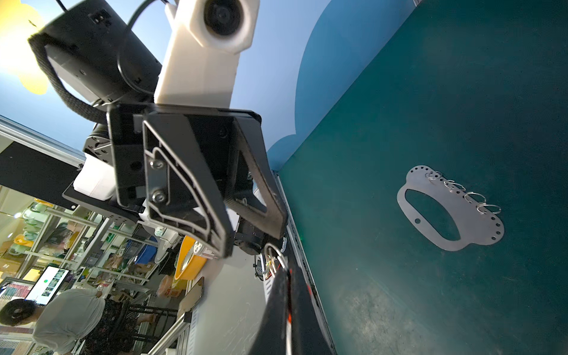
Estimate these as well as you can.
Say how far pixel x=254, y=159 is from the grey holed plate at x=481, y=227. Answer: Roughly 328 mm.
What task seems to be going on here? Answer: A robot arm seems to be set up to handle a holed part with thin wire loops on it.
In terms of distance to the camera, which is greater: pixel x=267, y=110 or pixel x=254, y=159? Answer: Pixel x=267, y=110.
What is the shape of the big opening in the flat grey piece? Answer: The big opening is a long, rounded oval.
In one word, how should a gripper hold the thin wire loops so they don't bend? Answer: Gently
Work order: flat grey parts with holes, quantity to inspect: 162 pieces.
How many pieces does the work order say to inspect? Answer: The work order says to inspect 162 pieces.
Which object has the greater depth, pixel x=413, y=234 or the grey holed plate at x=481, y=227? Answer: Pixel x=413, y=234.
